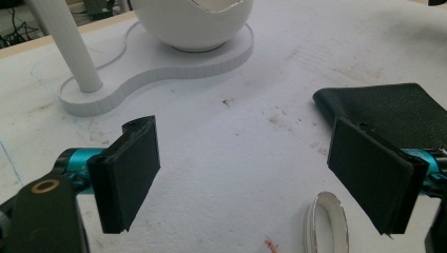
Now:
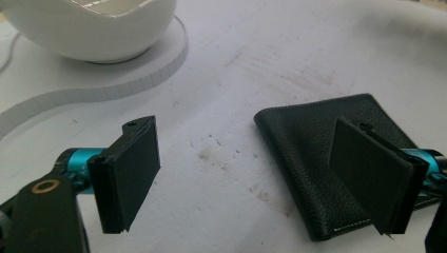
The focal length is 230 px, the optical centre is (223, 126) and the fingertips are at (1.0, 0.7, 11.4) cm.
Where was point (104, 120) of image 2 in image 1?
[193, 92]
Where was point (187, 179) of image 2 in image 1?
[261, 134]
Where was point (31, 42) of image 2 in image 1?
[144, 32]
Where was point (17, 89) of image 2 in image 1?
[132, 65]
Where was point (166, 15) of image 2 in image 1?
[243, 17]
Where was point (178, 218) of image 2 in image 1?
[257, 159]
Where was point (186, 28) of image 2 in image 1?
[252, 31]
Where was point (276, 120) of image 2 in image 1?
[333, 97]
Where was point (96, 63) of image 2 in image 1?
[185, 51]
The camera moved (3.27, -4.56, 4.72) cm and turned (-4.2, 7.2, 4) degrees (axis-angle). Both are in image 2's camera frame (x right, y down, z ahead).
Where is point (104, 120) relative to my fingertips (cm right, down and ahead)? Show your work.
Same point in image 1: (193, 92)
Lens distortion: small
With the camera's turn undone = (193, 92) rotated by (4.2, -7.2, -4) degrees = (159, 77)
Disparity in x = 159 - 104 = 55 px
Pixels from centre = 159 - 223 = -64 px
Depth = (focal length · move right - pixels from centre · move ahead) / disparity = (230 · 3.27 - (-64) · 4.72) / 55 = (752.1 - (-302.08)) / 55 = 1054.18 / 55 = 19.2 cm
Right of the camera = (x - centre x) · depth / focal length = (104 - 223) · 19.2 / 230 = -9.9 cm
Down from the camera = (y - centre y) · depth / focal length = (120 - 126) · 19.2 / 230 = -0.5 cm
Offset = (right, down, depth) - fingertips = (-9.9, -0.5, 19.2) - (1.0, 0.7, 11.4) = (-10.9, -1.2, 7.8) cm
Between the fingers? no
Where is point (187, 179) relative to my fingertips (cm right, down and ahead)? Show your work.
Same point in image 1: (261, 134)
Lens distortion: small
With the camera's turn undone = (261, 134) rotated by (4.2, -7.2, -4) degrees = (232, 115)
Disparity in y = 115 - 179 = -64 px
Pixels from centre = 115 - 126 = -11 px
Depth = (focal length · move down - pixels from centre · move ahead) / disparity = (230 · (-4.56) - (-11) · 4.72) / (-64) = (-1048.8 - (-51.92)) / (-64) = -996.88 / (-64) = 15.6 cm
Right of the camera = (x - centre x) · depth / focal length = (187 - 223) · 15.6 / 230 = -2.4 cm
Down from the camera = (y - centre y) · depth / focal length = (179 - 126) · 15.6 / 230 = 3.6 cm
Offset = (right, down, depth) - fingertips = (-2.4, 3.6, 15.6) - (1.0, 0.7, 11.4) = (-3.4, 2.9, 4.2) cm
Between the fingers? no
